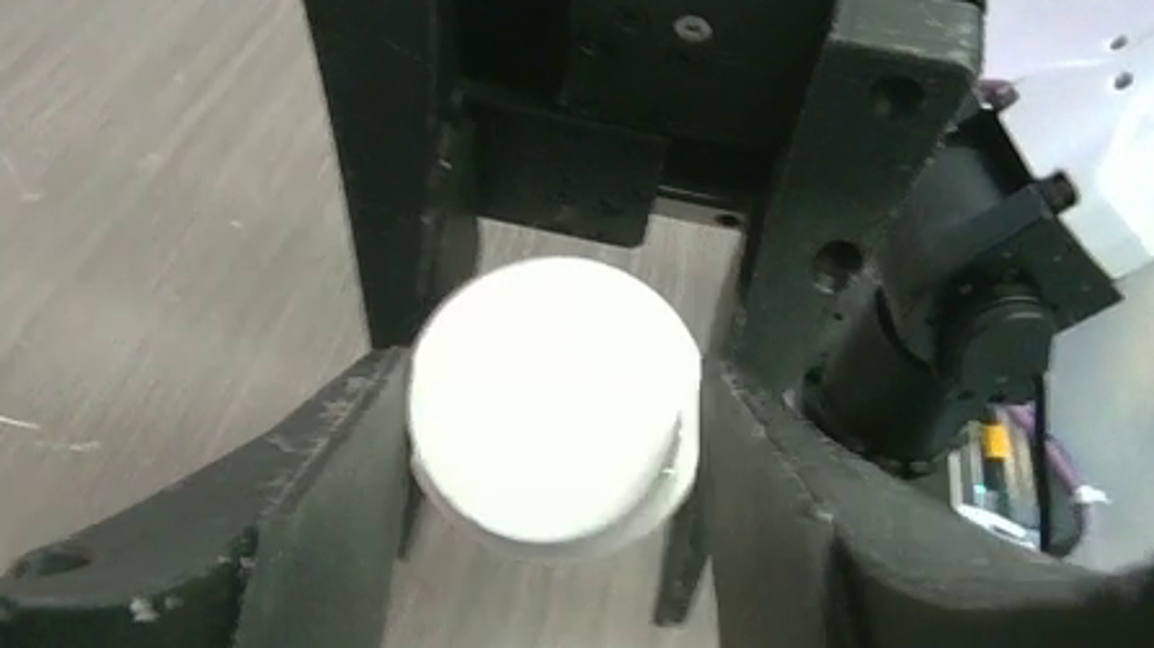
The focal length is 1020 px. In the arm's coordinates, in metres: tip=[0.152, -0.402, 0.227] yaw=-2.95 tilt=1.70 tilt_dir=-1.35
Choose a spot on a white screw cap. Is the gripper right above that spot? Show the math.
White screw cap: at (556, 373)
Where the gripper would land: (550, 374)
Offset right in the picture: about -0.002 m
Offset up in the picture: about -0.009 m
Picture right, in the arm's axes = (cos(yaw), sin(yaw)) = (cos(-2.95), sin(-2.95)) = (-0.982, -0.190)
Picture up, in the arm's axes = (-sin(yaw), cos(yaw)) = (0.190, -0.982)
Move = offset right * picture right + offset up * picture up = -0.002 * (-0.982, -0.190) + (-0.009) * (0.190, -0.982) = (0.000, 0.009) m
Target = tip + move = (0.152, -0.402) + (0.000, 0.009) = (0.152, -0.393) m
Length of the move = sqrt(0.000^2 + 0.009^2) = 0.009 m
Lined up (within 0.02 m)? 0.009 < 0.02, so yes
